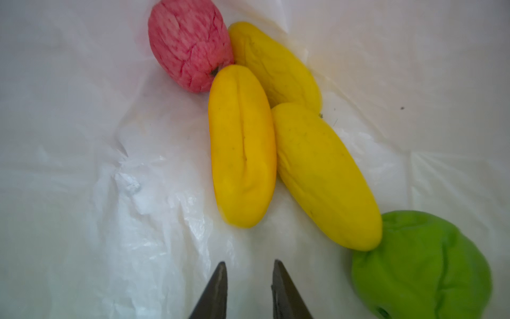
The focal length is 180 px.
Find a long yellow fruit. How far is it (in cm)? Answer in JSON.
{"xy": [243, 148], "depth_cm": 12.3}
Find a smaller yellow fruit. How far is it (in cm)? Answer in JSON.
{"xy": [287, 81], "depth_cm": 16.5}
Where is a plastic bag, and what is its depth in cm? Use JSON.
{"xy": [115, 235], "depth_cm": 12.8}
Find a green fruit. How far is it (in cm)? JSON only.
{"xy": [424, 276], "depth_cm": 10.5}
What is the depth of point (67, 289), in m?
0.114
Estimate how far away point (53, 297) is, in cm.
11.1
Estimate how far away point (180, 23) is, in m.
0.130
